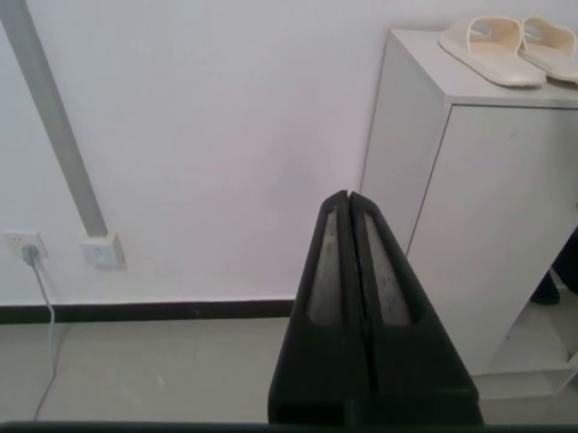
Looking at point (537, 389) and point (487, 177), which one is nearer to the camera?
point (487, 177)

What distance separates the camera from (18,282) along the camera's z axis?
1078 mm

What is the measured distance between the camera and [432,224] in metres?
0.577

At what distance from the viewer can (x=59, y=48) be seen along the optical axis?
71.6 centimetres

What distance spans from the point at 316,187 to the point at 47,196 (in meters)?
0.596

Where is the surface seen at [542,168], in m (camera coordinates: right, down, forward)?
(0.353, -0.067, 0.525)

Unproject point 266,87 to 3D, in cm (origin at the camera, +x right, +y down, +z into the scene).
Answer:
(-4.2, -24.9, 76.7)

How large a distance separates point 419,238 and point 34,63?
0.720m

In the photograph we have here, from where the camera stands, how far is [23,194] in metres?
0.902

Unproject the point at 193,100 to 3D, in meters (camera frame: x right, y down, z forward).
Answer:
(-0.183, -0.224, 0.779)

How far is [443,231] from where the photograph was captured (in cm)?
59.0

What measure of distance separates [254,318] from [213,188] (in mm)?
474

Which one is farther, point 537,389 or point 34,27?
point 537,389

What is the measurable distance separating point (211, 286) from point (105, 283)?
27.8 cm

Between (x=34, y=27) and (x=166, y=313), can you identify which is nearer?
(x=34, y=27)

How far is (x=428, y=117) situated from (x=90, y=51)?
23.26 inches

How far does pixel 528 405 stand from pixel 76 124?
1.309 metres

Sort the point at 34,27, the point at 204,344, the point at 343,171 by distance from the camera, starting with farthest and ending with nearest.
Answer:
the point at 204,344 > the point at 343,171 > the point at 34,27

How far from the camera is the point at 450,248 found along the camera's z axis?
2.023 ft

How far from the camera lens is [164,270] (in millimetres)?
1071

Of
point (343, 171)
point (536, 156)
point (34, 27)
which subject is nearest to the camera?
point (536, 156)

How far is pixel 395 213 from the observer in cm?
66.6

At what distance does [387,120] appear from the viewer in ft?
2.321
